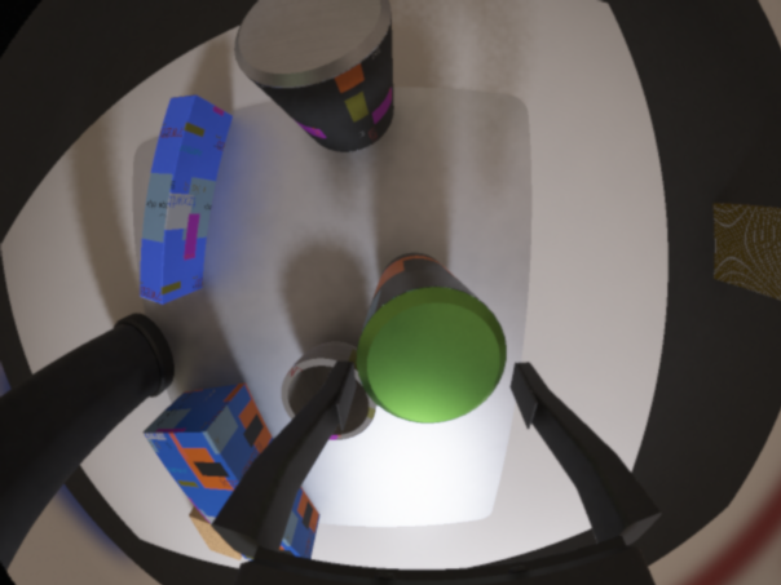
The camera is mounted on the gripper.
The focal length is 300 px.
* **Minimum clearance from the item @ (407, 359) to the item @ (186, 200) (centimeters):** 15.3
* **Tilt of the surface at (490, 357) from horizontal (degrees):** 0
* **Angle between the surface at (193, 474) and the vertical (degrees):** 90
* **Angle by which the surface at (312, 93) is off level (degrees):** 90
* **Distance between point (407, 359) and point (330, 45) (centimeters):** 11.7
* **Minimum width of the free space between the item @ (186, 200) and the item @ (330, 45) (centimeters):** 6.8
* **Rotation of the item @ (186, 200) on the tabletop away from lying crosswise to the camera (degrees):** 77
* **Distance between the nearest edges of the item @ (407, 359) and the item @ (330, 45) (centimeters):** 8.3
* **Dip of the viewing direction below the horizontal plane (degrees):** 77
